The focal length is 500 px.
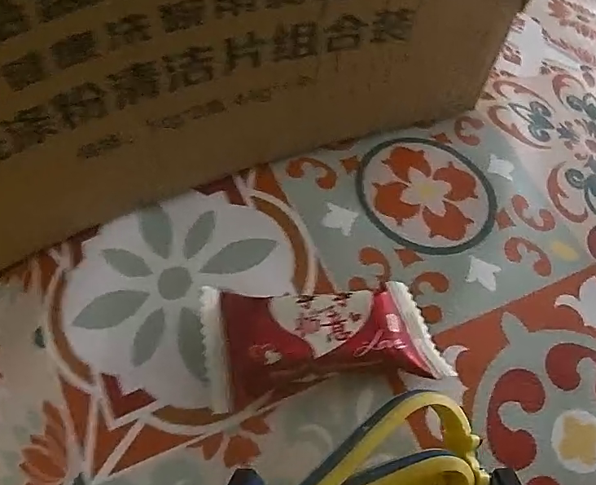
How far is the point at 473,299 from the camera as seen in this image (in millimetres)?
153

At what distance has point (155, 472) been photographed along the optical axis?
4.92 inches

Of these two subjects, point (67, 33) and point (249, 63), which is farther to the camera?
point (249, 63)

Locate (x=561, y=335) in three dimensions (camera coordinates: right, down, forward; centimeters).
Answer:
(8.7, 2.8, 14.7)

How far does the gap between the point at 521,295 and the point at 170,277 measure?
0.116 metres

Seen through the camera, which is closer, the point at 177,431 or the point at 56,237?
the point at 177,431

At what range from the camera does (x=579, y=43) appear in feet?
0.820

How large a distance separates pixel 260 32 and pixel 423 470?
119 millimetres

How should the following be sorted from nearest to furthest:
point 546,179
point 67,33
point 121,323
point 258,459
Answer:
point 67,33, point 258,459, point 121,323, point 546,179

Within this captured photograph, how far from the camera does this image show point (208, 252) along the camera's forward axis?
0.164 metres

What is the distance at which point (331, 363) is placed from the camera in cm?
12.5

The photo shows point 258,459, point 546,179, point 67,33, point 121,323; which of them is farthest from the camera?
point 546,179

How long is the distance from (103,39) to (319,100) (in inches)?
2.95

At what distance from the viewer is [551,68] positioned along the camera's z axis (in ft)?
0.755

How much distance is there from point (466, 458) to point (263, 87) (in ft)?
0.387

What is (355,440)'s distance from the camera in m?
0.105

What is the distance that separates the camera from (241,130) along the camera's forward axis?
160 mm

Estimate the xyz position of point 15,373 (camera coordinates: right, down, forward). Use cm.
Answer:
(-9.3, 3.6, 14.1)

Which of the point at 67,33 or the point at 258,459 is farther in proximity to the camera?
the point at 258,459

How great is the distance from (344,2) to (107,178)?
3.43 inches

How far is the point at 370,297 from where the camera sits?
0.436 ft

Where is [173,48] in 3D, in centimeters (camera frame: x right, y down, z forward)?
(-3.3, -5.2, 12.3)

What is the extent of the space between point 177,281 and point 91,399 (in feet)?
0.149
